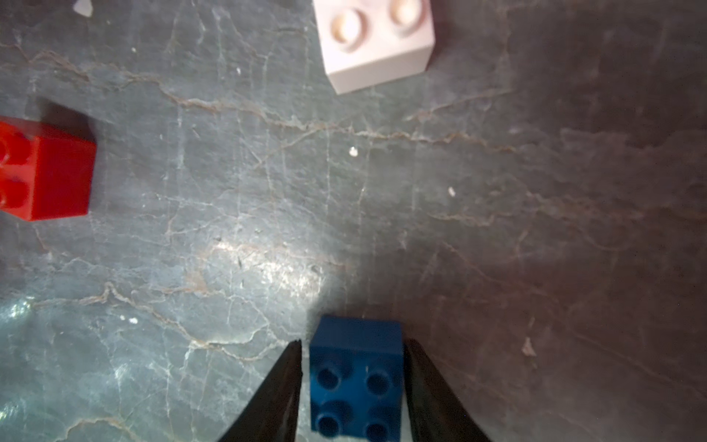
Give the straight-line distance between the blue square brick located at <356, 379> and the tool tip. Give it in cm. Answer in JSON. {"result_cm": 1.2}
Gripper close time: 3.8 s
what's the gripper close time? 3.8 s
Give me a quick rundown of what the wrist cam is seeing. Three toy building bricks, one red, one white and one blue, sit on a dark grey stone-look surface with pale veins. The blue one is between the dark gripper fingers at the bottom, while the red and white ones are cut off by the left and top edges.
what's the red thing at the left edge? It's a red toy building brick with round studs, partly out of frame.
